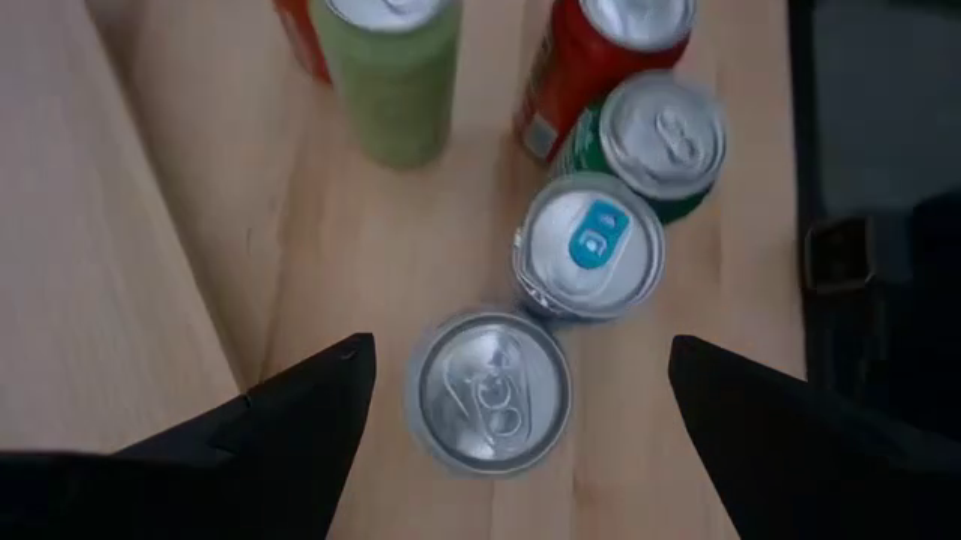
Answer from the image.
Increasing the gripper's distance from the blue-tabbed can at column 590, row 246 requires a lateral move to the left.
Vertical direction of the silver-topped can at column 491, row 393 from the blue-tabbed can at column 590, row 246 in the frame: down
